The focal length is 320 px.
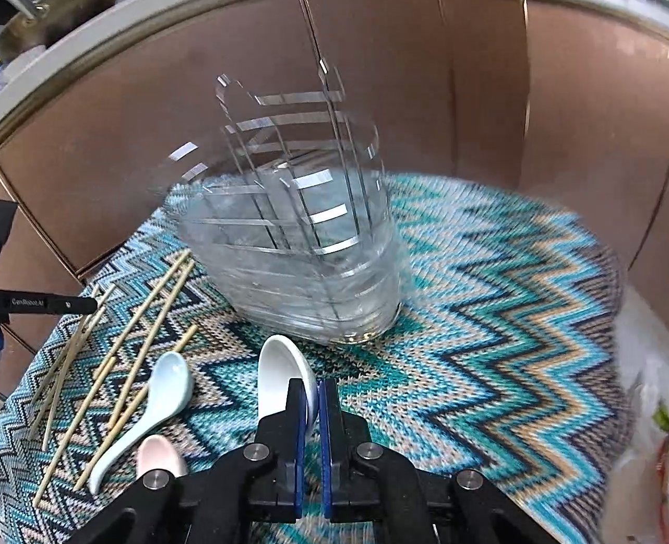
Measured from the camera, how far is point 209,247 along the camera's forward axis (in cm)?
18.3

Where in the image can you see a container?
[659, 472]

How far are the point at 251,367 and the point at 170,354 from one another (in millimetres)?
65

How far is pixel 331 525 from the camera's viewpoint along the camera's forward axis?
0.139 meters

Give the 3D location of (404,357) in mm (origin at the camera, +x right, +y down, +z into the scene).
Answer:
(48, 57, 208)

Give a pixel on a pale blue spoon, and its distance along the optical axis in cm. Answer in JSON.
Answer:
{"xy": [158, 394], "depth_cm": 20.9}

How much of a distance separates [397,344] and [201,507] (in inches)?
7.14

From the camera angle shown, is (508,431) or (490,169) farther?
(490,169)

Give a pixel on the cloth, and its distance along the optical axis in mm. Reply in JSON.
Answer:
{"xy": [487, 347], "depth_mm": 199}

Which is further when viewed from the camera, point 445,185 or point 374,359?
point 445,185

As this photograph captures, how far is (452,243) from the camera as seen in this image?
0.894 feet

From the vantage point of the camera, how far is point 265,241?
17.1 centimetres

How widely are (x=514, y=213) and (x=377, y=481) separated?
29.9 centimetres

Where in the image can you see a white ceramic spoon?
(281, 373)

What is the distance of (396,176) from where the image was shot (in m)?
0.350

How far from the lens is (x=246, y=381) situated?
0.713 feet

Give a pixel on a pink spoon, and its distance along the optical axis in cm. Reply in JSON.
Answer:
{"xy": [158, 454], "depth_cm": 17.1}

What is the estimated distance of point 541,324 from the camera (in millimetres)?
200

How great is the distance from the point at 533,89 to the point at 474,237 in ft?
2.442

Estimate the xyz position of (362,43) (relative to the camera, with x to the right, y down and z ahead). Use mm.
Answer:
(58, -414, 471)

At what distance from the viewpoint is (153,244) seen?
1.261 ft
